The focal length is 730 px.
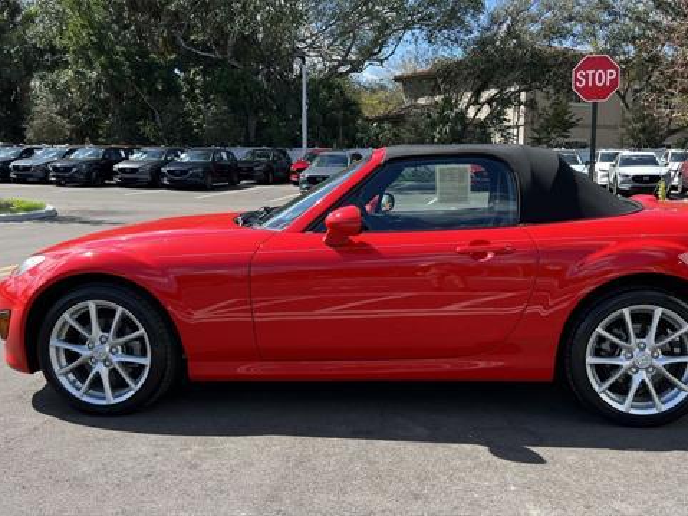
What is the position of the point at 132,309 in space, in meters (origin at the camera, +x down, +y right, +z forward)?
(0.28, -1.16, 4.09)

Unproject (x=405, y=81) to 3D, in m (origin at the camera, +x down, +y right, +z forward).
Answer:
(-13.35, 4.68, 54.85)

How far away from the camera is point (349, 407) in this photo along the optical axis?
4299 mm

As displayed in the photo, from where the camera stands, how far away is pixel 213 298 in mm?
3989

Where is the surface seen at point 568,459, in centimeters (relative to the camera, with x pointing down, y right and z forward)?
(99, 110, 353)

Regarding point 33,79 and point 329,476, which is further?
point 33,79

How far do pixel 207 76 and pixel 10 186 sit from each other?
1389 cm

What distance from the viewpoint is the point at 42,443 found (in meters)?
3.90

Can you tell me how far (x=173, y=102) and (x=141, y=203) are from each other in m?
19.9

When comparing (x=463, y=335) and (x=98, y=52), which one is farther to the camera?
(x=98, y=52)

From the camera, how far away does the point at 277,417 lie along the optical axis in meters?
4.18

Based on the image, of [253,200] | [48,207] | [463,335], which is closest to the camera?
[463,335]

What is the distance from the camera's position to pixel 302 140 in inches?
1562

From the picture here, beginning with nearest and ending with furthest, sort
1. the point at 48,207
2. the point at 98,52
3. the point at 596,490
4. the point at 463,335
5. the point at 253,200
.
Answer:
the point at 596,490 < the point at 463,335 < the point at 48,207 < the point at 253,200 < the point at 98,52

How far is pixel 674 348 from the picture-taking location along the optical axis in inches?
155

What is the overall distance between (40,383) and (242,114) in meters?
36.9

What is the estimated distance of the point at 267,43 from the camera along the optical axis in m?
38.1

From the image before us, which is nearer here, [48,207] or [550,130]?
[48,207]

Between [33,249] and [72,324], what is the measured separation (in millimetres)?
7791

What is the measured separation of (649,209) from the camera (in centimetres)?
428

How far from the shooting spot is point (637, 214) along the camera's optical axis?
4.08 meters

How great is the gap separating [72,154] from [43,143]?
1527cm

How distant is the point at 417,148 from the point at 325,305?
1.07 meters
